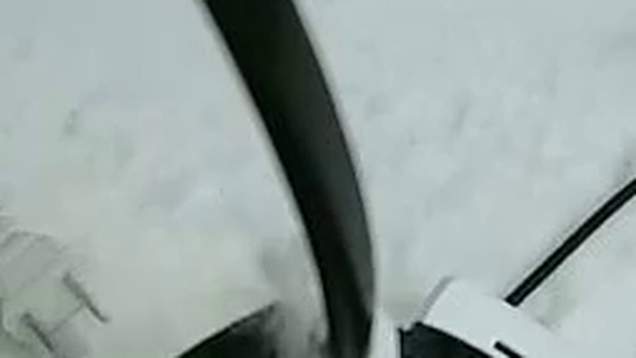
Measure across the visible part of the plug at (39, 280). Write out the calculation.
Physical span ≈ 1.9 cm
Endpoints: (1, 304), (72, 261)
Apparent span = √((72 − 1)² + (304 − 261)²) = 83 px
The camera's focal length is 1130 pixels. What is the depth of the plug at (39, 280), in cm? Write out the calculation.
Distance = focal length × physical span / apparent span = 1130 × 1.9 / 83 = 25.9 cm
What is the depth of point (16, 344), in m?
0.270
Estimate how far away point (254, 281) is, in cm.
27.3
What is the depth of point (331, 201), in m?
0.098
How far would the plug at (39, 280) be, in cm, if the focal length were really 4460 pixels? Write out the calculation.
Distance = focal length × physical span / apparent span = 4460 × 1.9 / 83 = 102.1 cm
